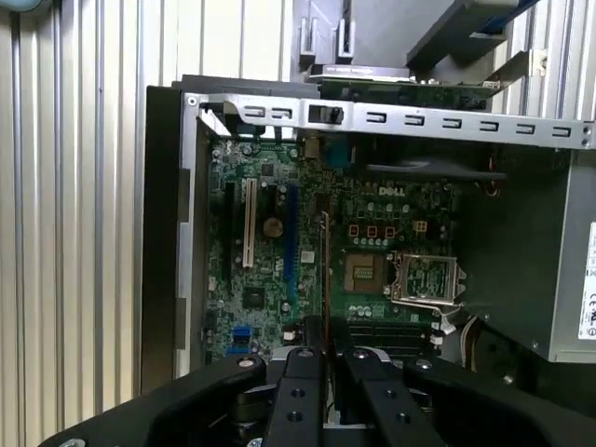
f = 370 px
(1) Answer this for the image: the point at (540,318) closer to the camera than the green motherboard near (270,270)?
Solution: Yep.
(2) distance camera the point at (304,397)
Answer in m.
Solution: 0.086 metres.
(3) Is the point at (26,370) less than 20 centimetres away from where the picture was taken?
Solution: Nope.
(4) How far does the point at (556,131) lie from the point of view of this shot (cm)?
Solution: 21.2 centimetres.
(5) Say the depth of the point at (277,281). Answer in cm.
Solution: 37.3 centimetres.
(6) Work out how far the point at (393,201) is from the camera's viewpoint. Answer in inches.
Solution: 14.6 inches.
